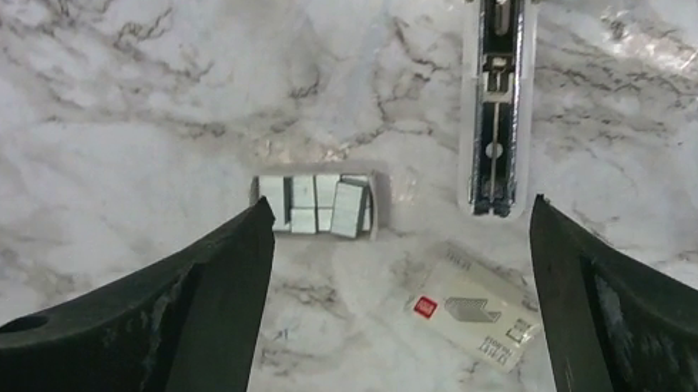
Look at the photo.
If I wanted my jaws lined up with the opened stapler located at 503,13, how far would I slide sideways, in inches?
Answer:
right: 1.4 inches
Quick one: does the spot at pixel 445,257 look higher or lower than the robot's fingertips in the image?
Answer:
lower
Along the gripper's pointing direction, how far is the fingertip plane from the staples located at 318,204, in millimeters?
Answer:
63 millimeters
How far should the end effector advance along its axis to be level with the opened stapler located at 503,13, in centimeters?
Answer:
8.1 centimeters
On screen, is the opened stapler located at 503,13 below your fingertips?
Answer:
no
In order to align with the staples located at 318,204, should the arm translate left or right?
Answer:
left
